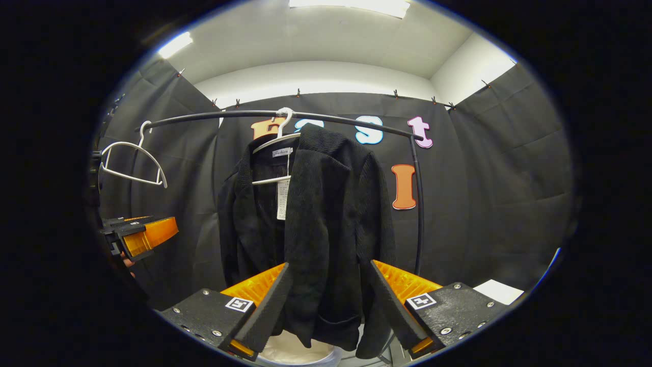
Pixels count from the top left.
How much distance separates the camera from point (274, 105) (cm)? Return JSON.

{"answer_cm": 106.1}

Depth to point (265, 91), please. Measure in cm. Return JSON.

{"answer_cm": 118.8}

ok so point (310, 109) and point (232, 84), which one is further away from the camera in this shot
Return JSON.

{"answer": "point (232, 84)"}

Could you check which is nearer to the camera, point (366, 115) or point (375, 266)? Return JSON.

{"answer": "point (375, 266)"}

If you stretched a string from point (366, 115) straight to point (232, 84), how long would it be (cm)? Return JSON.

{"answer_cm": 146.6}

